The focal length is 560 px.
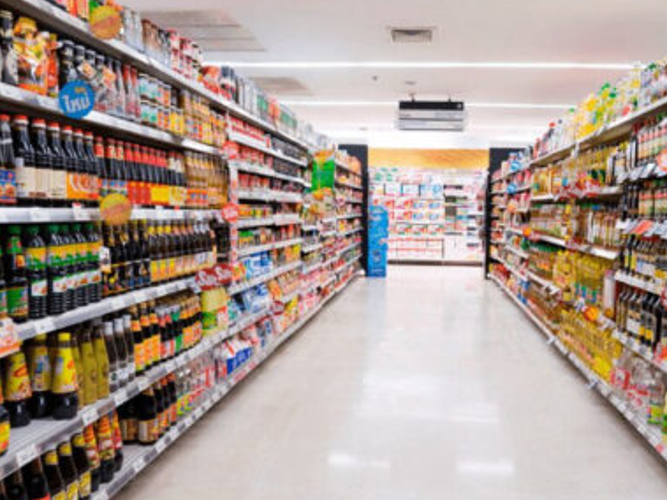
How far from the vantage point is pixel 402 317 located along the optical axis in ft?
24.7

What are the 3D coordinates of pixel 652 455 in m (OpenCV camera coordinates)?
(1.90, 1.22, 3.23)

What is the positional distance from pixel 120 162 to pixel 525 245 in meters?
6.40

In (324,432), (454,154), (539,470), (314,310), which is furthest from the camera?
(454,154)

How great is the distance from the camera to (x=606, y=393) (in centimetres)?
382

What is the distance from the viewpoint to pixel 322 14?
21.2ft

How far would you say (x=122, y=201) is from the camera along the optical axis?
2594 mm

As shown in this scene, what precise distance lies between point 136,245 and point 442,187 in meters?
13.9

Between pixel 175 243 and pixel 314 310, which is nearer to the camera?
pixel 175 243

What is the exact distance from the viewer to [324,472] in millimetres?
3114

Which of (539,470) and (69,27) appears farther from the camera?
(539,470)

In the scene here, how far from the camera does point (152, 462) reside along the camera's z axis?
329cm

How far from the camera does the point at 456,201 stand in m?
16.2

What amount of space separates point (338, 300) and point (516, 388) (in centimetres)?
486

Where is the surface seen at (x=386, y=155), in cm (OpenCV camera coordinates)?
(160, -280, 1649)

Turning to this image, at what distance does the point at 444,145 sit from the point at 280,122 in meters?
10.4

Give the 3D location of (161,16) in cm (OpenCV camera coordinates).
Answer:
(-203, -279, 685)

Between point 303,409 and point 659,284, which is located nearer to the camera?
point 659,284

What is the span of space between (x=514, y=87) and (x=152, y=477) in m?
8.58

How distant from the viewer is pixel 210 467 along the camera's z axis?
3.23m

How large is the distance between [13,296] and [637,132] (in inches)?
143

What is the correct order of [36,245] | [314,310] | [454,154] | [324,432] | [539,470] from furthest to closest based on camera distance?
[454,154] → [314,310] → [324,432] → [539,470] → [36,245]

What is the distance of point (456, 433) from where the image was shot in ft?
11.8
